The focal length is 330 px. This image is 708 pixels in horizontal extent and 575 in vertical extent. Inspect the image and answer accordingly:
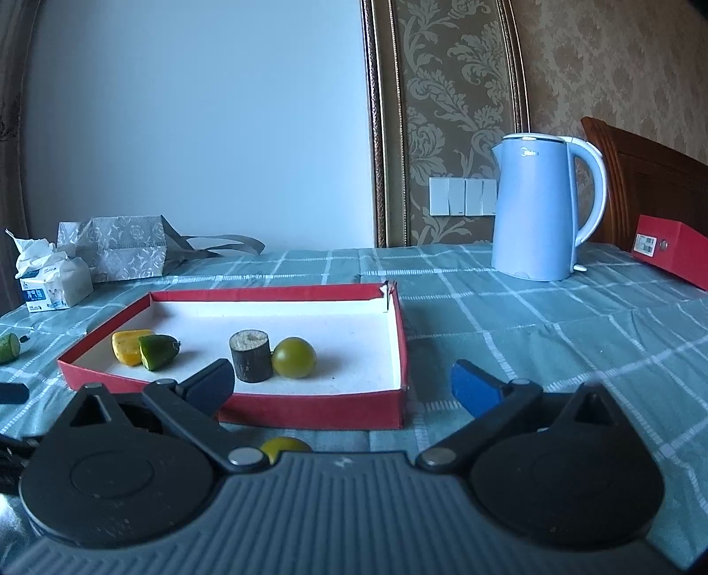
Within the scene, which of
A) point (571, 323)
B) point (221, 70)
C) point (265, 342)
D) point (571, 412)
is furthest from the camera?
point (221, 70)

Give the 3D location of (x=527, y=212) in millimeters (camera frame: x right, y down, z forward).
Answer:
(290, -109, 452)

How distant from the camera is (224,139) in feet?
2.436

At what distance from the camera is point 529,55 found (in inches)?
25.61

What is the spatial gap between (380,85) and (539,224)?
46.3 cm

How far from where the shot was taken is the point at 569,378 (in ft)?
0.741

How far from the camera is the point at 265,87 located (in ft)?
2.298

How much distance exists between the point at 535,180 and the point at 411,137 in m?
0.341

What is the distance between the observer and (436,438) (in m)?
0.194

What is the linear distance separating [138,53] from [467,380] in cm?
109.6

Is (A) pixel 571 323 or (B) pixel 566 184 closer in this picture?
(A) pixel 571 323

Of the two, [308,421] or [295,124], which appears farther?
[295,124]

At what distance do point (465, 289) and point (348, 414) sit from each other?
0.301 meters

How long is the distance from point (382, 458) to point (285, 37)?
0.893 m

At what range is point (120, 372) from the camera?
0.265 m

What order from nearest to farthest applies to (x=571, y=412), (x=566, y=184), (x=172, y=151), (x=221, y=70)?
(x=571, y=412) → (x=566, y=184) → (x=221, y=70) → (x=172, y=151)

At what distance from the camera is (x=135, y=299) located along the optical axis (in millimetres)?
465

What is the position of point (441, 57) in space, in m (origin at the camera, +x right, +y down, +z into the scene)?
(0.237, -0.534, 0.630)

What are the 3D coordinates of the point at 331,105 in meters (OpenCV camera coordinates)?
(-0.026, -0.422, 0.711)

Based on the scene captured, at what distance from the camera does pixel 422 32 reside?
1.997 feet

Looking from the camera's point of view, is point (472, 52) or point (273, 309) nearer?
point (273, 309)

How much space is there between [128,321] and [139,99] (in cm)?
74.1

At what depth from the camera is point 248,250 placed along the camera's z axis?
701 mm
